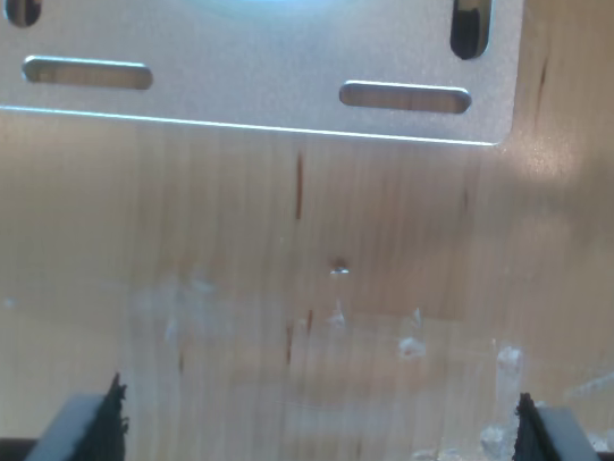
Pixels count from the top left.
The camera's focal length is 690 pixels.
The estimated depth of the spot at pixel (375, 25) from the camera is 16.3 centimetres.
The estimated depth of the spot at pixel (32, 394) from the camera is 18.1 centimetres.
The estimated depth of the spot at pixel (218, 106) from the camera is 16.8 centimetres.
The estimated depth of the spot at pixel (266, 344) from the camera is 17.6 centimetres.
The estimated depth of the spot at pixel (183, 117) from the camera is 16.9 centimetres.
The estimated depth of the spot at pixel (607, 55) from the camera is 16.4 centimetres.
